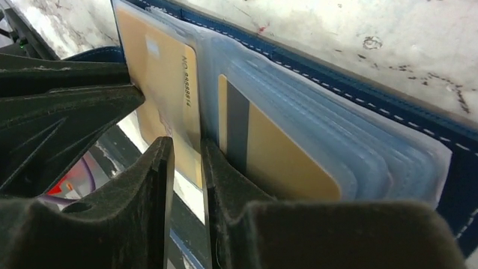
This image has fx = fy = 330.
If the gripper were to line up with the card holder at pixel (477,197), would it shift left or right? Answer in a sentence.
Relative to the end effector, the card holder at pixel (477,197) falls on the right.

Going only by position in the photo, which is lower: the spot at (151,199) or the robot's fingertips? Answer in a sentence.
The spot at (151,199) is lower in the photo.

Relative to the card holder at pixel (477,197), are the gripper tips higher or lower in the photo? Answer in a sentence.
In the photo, the gripper tips appear higher than the card holder at pixel (477,197).

